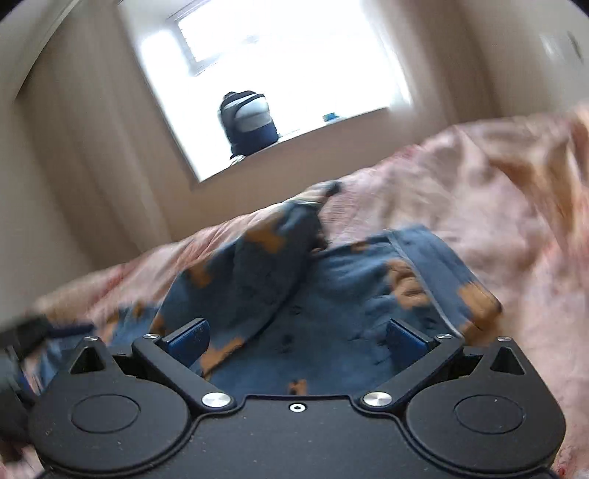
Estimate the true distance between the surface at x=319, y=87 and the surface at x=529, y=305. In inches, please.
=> 86.3in
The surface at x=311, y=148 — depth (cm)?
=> 146.6cm
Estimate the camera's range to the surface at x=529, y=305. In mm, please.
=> 115mm
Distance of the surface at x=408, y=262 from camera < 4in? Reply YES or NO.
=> NO
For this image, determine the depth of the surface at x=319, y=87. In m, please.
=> 1.867m
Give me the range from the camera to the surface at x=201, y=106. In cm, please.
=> 190.2cm
